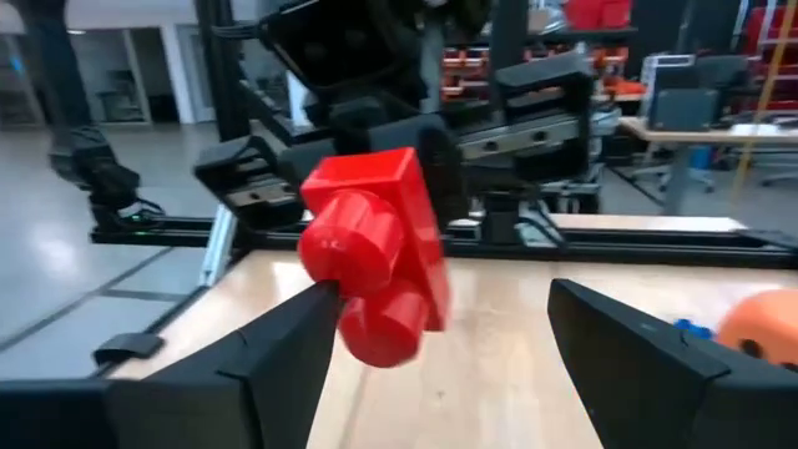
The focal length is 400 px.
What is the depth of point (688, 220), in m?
0.633
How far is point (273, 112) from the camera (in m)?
0.525
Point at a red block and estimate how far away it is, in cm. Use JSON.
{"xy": [369, 242], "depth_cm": 10.2}
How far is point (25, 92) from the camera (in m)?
4.306
